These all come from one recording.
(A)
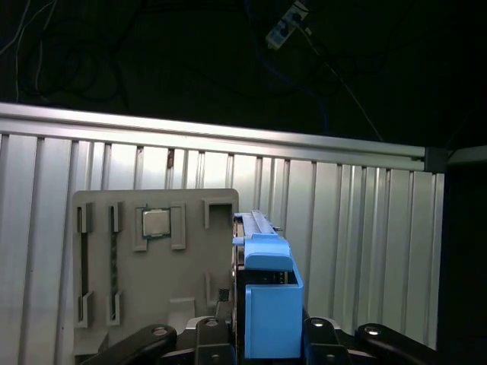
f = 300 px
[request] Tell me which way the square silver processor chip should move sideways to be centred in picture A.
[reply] Right.
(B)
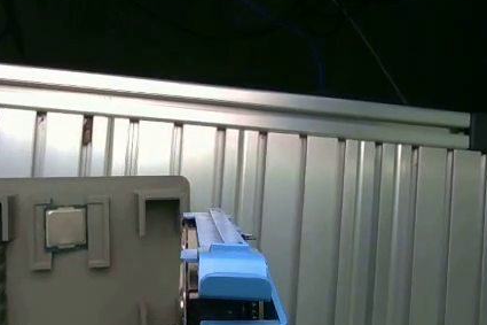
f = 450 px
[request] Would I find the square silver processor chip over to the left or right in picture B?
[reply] Left.
